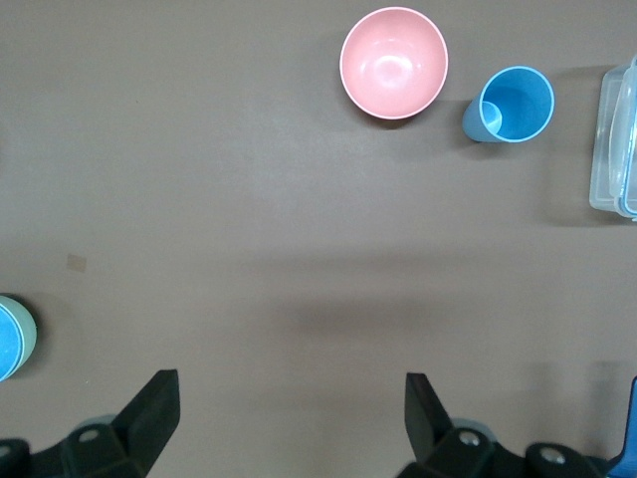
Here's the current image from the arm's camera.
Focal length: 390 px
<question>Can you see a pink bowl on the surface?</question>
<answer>Yes, there is a pink bowl on the surface.</answer>
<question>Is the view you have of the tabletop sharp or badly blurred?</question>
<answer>Fairly sharp</answer>
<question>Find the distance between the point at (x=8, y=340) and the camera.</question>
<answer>About 54.7 cm from the camera.</answer>
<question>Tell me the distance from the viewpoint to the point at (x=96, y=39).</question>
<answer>54.4 cm from the camera.</answer>
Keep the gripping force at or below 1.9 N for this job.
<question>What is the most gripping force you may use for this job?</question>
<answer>You may use at most 1.9 N of gripping force.</answer>
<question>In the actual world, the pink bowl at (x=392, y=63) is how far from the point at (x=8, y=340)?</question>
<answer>~66.7 cm</answer>
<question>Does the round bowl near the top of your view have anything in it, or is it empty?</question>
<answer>Empty</answer>
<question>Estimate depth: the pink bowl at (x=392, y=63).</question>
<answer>51.9 cm.</answer>
